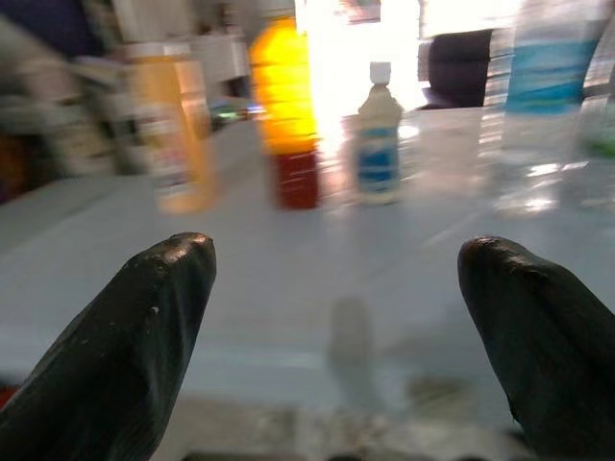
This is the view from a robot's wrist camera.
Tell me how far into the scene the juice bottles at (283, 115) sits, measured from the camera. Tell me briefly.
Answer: 0.381 metres from the camera.
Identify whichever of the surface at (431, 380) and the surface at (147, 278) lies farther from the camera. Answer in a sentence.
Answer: That would be the surface at (431, 380).
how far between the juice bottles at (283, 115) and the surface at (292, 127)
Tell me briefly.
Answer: Roughly 0.014 metres.
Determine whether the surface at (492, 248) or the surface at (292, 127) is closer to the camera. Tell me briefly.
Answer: The surface at (492, 248), it seems.
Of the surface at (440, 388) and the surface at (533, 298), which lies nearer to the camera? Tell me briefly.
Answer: Going with the surface at (533, 298).
